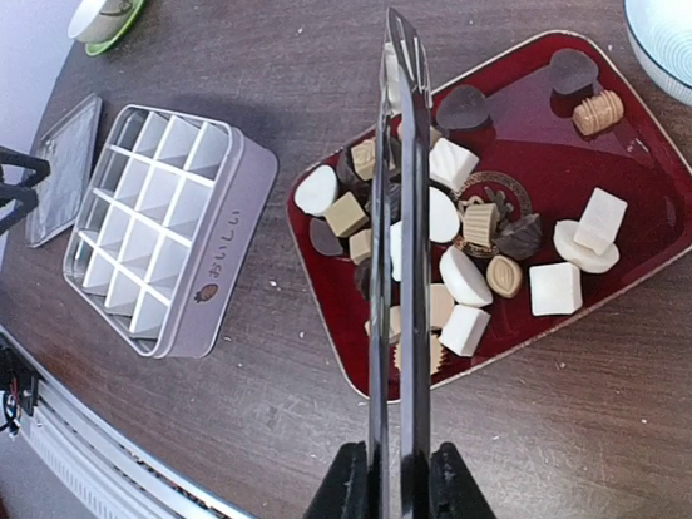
Query: Determine if the end effector, advanced 0.43 m along its pointing direction, would still be short of the red tray seen at (x=537, y=137). Write 1 for yes and 0 for no.
Result: 0
Query: Gripper-to-red tray seen at (x=537, y=137) alignment offset, please.
Result: 0.091 m to the right and 0.040 m up in the gripper frame.
